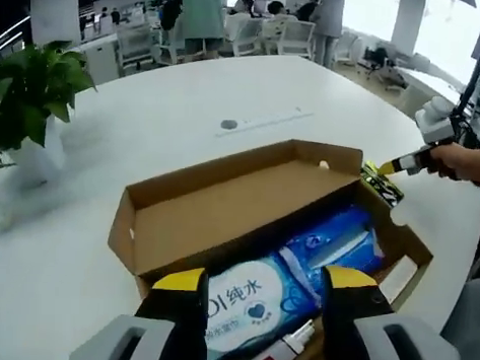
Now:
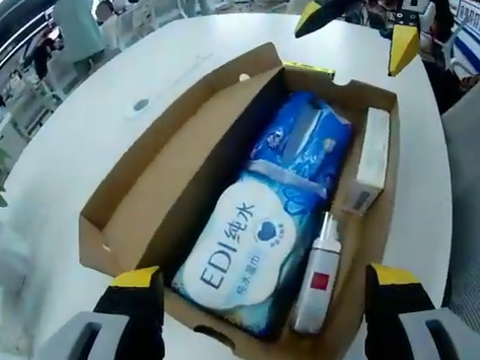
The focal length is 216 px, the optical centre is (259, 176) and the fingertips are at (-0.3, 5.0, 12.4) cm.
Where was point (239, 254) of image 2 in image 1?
[226, 312]
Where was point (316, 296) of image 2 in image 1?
out of view
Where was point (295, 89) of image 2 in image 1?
[359, 203]
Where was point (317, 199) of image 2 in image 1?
[310, 308]
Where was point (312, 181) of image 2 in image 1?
[316, 292]
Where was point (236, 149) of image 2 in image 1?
[279, 229]
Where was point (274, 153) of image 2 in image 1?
[304, 254]
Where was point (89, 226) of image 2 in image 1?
[128, 202]
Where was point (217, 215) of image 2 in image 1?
[230, 275]
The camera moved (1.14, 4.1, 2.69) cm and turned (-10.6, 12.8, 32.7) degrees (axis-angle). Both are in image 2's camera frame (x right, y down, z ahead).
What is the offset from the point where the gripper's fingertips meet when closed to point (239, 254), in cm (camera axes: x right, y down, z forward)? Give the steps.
Match in image 1: (226, 312)
Lens distortion: too large to triangulate
Depth ≈ 15.5 cm
Right of the camera ≈ -1.5 cm
Down from the camera ≈ 5.9 cm
From the fingertips = (right, down, depth) − fingertips = (-1.5, 5.9, 15.5) − (-0.3, 5.0, 12.4) = (-1.2, 0.9, 3.1) cm
Between the fingers? no
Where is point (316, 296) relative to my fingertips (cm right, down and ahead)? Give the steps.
Match in image 1: out of view, so can't triangulate
Depth ≈ 15.9 cm
Right of the camera ≈ 4.9 cm
Down from the camera ≈ 10.3 cm
From the fingertips = (right, down, depth) − fingertips = (4.9, 10.3, 15.9) − (-0.3, 5.0, 12.4) = (5.2, 5.3, 3.5) cm
Between the fingers? no
